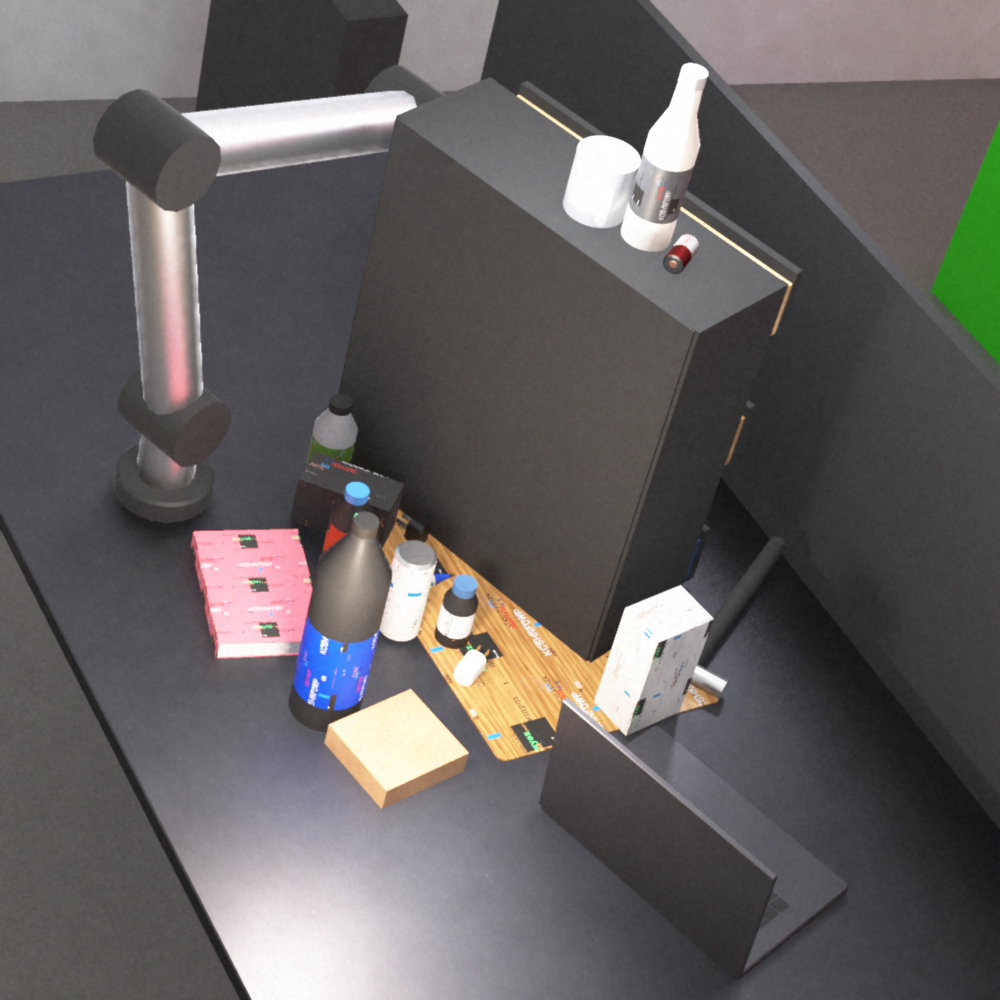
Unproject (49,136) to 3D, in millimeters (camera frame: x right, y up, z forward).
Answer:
(-981, 792, 5276)

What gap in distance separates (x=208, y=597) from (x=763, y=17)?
3.33 metres

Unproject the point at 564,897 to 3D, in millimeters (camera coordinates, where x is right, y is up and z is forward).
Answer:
(75, -461, 2808)

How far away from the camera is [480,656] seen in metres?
3.02

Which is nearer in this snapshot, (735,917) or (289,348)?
(735,917)

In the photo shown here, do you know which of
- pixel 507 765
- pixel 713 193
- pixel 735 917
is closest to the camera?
pixel 735 917

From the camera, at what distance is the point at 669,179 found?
9.112 feet

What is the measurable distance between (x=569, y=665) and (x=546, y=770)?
26.4 cm

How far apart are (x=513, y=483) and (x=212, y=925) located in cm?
70.8

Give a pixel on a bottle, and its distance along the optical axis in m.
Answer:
[457, 613], 3.026 m

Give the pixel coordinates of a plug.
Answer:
[470, 667]

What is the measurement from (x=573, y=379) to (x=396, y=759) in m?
0.50

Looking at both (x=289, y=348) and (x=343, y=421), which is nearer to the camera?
(x=343, y=421)

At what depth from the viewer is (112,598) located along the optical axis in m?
3.02

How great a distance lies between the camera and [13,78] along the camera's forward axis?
530.5cm

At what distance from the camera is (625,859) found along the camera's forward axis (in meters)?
2.81

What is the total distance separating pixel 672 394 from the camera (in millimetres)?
2807

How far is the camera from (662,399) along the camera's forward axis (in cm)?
282.1

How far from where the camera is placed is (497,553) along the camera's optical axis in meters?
3.14
